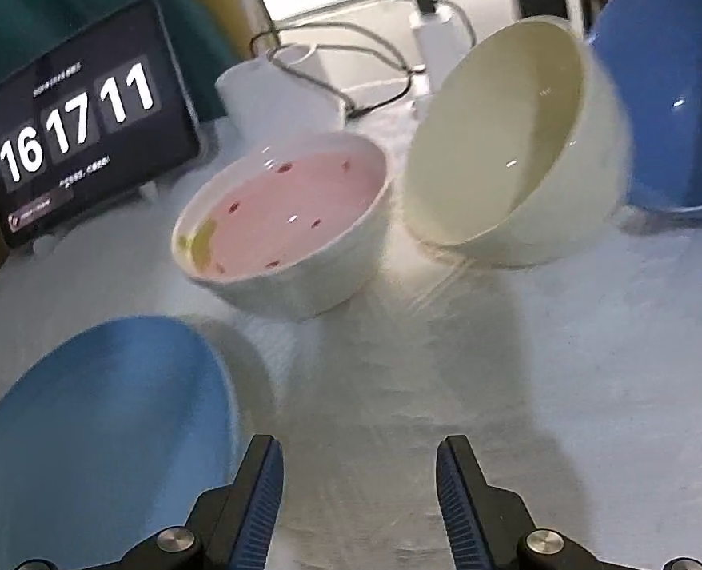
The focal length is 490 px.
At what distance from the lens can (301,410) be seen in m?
0.217

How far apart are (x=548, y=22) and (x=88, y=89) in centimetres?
40.2

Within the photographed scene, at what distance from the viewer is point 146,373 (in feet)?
0.787

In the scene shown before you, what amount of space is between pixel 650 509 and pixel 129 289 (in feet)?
1.105

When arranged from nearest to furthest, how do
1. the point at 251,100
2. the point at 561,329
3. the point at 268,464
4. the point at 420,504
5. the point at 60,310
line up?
the point at 268,464, the point at 420,504, the point at 561,329, the point at 60,310, the point at 251,100

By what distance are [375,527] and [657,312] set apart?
0.153 metres

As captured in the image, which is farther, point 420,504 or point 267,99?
point 267,99

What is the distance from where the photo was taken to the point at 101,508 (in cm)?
20.3

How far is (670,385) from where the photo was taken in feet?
0.543

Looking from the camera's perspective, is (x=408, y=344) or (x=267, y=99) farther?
(x=267, y=99)

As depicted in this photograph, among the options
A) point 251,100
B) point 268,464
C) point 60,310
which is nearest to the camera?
point 268,464

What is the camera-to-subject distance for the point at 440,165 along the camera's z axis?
25.4 cm

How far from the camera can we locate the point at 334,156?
278mm

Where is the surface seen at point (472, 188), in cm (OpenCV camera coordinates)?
(6.5, -5.2, 25.6)

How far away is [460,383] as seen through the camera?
20.2 cm

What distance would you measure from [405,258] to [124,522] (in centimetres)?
19.9

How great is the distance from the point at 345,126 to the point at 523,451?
308mm

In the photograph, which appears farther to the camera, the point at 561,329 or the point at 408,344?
the point at 408,344

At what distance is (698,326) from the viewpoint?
0.582 feet

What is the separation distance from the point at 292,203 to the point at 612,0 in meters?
0.234

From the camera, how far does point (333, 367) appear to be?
0.229 meters

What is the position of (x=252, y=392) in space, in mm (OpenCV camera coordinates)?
(-49, 52, 234)

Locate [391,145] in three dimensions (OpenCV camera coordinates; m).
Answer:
(0.030, -0.105, 0.356)
